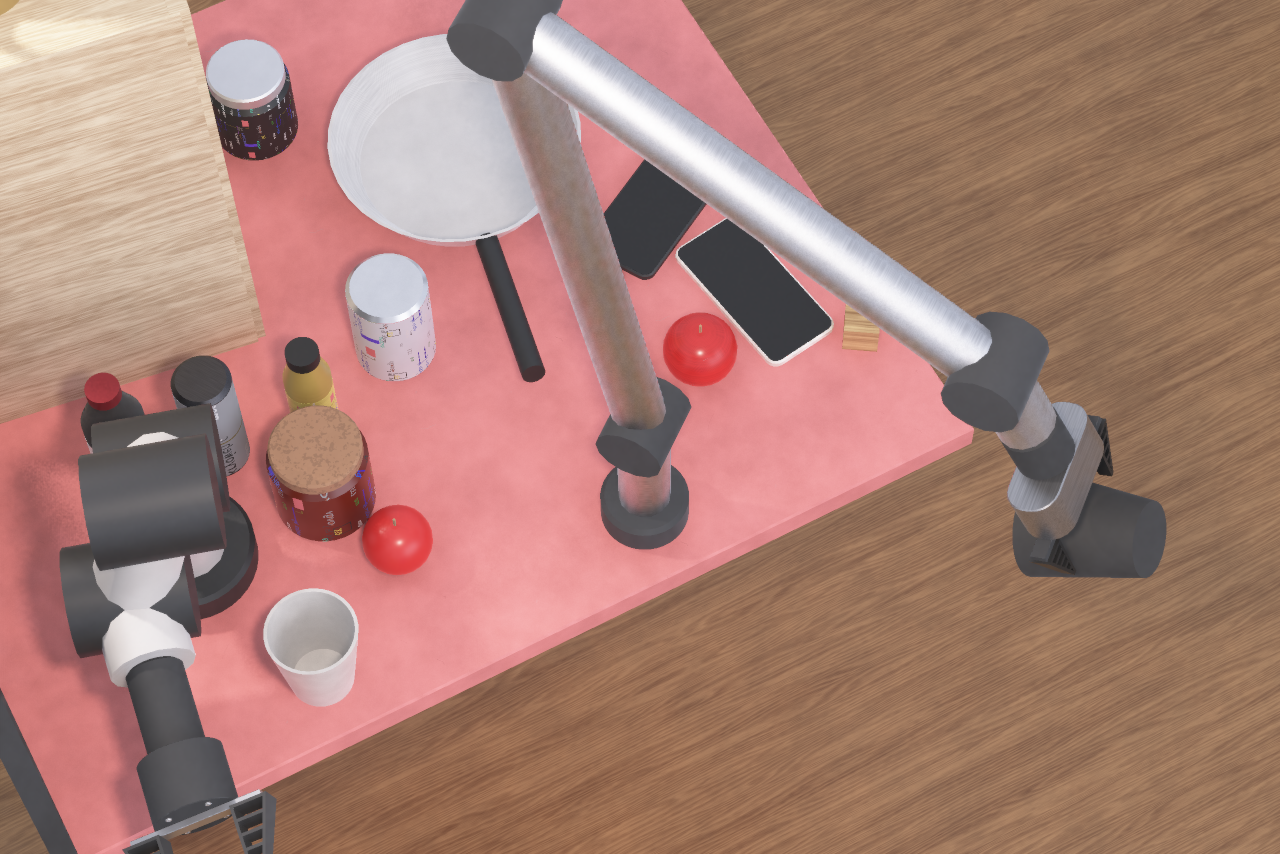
range the can seen at x=391, y=317 to the jar seen at x=251, y=99 (m): 0.28
distance camera to point x=390, y=533 (m): 2.52
farther object (the pan seen at x=438, y=165 | point x=179, y=492): pan seen at x=438, y=165
lens-to-point x=225, y=570 distance (m): 2.53
true distance the pan seen at x=438, y=165 to point x=547, y=121 (m): 0.69
estimated 3D distance, point x=111, y=812 to point x=694, y=364 (m): 0.65
farther from viewpoint point x=547, y=121 vs the jar seen at x=251, y=99: jar seen at x=251, y=99
depth of the can seen at x=391, y=317 (m): 2.57
